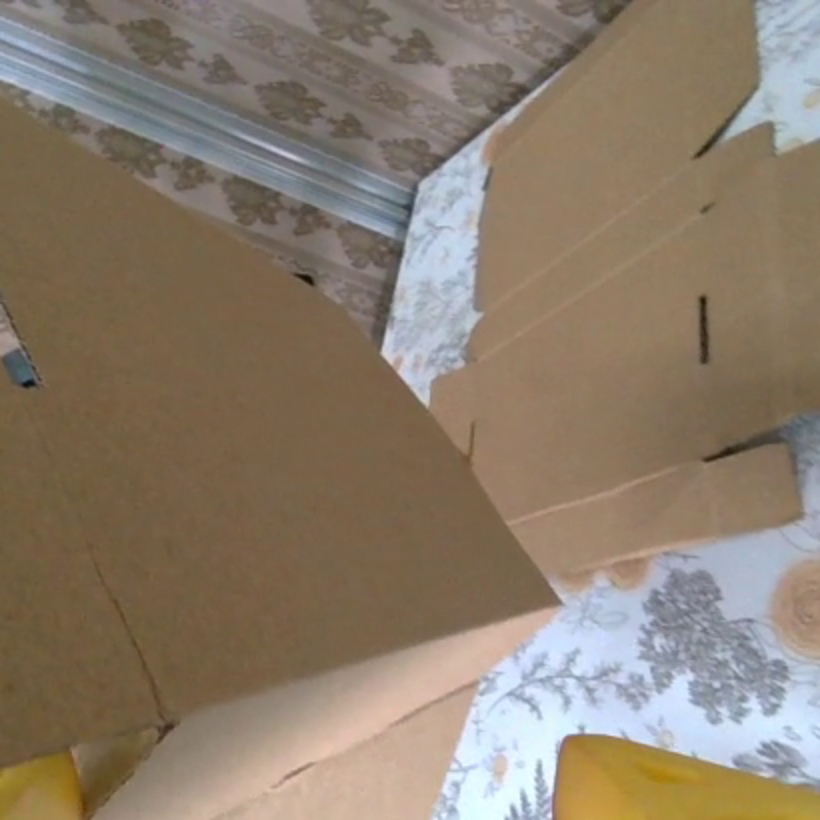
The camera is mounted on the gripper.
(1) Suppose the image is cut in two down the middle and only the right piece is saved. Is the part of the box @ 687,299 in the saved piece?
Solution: Yes.
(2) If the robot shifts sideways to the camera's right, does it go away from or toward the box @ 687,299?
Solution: Toward.
